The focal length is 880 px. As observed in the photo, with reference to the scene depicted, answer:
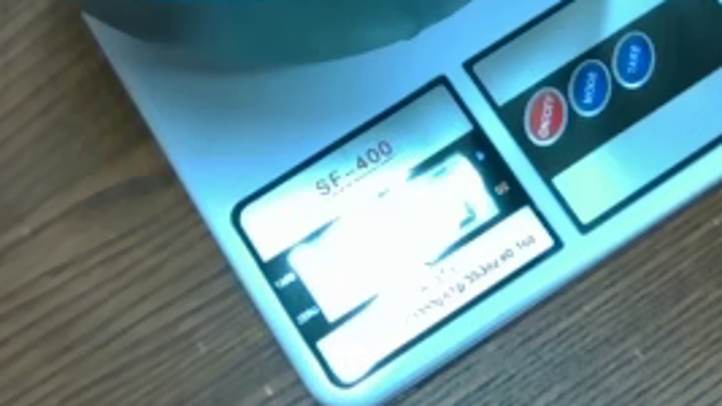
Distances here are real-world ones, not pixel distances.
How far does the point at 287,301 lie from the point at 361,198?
0.107 ft

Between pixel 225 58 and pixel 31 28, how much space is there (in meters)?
0.125

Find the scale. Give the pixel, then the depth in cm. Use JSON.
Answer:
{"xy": [171, 123], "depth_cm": 24.6}

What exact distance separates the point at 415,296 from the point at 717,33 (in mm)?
108

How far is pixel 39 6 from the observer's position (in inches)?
11.38

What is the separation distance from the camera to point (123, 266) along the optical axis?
254mm

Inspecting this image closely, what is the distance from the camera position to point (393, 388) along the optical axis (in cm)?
21.7

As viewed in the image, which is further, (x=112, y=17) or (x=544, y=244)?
(x=544, y=244)

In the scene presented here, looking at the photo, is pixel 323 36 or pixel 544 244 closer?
pixel 323 36

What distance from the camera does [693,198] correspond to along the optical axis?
225mm

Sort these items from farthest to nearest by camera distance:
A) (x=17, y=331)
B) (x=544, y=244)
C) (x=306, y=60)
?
1. (x=17, y=331)
2. (x=544, y=244)
3. (x=306, y=60)

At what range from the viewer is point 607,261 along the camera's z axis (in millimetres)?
230

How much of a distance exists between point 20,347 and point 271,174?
0.087 meters

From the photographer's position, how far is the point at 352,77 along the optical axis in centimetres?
24.0

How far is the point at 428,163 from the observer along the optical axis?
0.757 feet

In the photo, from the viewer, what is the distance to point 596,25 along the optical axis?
0.235m

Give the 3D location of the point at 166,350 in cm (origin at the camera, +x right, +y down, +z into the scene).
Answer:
(-5.3, 4.0, 24.4)

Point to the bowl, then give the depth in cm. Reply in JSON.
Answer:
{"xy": [212, 9], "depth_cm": 16.3}

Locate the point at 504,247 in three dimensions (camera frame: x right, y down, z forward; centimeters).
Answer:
(3.7, 1.1, 22.3)
